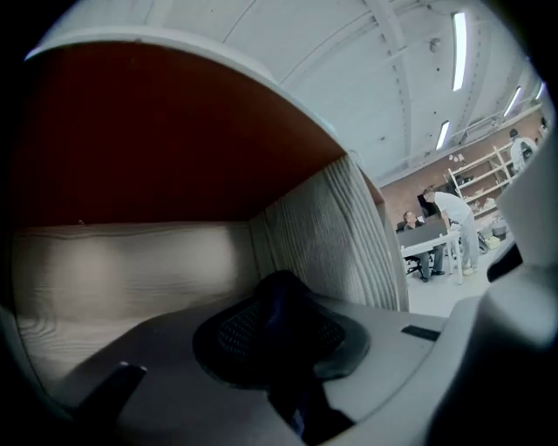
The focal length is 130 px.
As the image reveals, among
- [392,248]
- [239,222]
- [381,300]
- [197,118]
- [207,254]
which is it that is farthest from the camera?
[392,248]

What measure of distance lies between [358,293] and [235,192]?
110 millimetres

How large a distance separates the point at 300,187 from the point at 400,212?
15.870 ft

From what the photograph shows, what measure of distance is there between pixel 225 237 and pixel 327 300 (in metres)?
0.12

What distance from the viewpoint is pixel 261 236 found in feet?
0.48

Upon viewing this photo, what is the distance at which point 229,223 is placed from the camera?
0.15 meters

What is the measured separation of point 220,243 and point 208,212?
4.0 cm

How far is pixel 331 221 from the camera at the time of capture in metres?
0.09

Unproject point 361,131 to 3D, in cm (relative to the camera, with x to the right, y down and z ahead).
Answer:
(133.9, -152.3, 165.9)

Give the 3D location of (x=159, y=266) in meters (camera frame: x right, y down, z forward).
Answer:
(-0.107, 0.038, 0.091)

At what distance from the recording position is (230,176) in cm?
7.3

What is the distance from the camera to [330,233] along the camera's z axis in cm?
8.6

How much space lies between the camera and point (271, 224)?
0.13 meters

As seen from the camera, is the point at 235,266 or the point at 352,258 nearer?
the point at 352,258

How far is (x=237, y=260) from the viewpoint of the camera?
0.471 ft

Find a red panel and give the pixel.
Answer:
(158, 131)

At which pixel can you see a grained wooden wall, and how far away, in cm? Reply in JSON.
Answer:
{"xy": [327, 231], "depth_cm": 8.8}

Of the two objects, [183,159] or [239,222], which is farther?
[239,222]

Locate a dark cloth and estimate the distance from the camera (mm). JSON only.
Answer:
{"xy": [281, 297], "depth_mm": 96}

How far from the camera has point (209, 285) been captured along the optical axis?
0.377 ft
